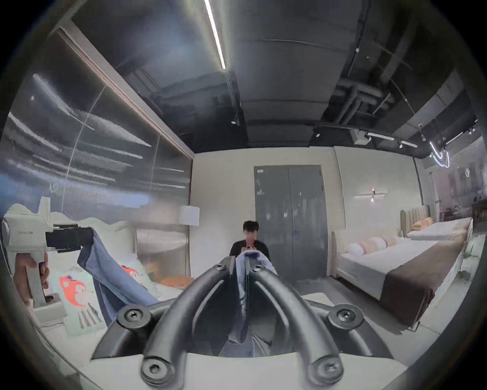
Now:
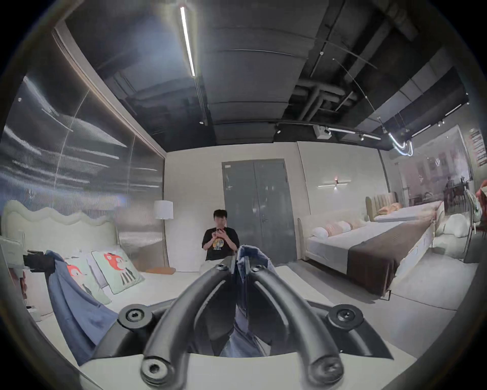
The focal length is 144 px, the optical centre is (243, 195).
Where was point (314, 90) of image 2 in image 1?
[352, 90]
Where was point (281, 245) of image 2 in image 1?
[311, 260]
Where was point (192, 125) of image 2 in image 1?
[223, 125]
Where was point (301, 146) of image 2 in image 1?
[339, 151]
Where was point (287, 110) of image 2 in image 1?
[326, 112]
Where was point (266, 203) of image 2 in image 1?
[299, 214]
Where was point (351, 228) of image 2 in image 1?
[386, 246]
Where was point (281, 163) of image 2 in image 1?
[318, 170]
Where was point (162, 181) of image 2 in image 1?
[189, 183]
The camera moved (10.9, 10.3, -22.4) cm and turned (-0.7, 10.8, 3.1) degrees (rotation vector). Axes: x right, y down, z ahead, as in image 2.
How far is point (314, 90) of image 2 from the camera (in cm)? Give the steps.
Same point in image 1: (352, 90)
Lens distortion: too large to triangulate
Depth ≈ 232.0 cm
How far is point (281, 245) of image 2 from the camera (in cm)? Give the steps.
Same point in image 1: (311, 260)
Lens distortion: too large to triangulate
Depth ≈ 294.0 cm
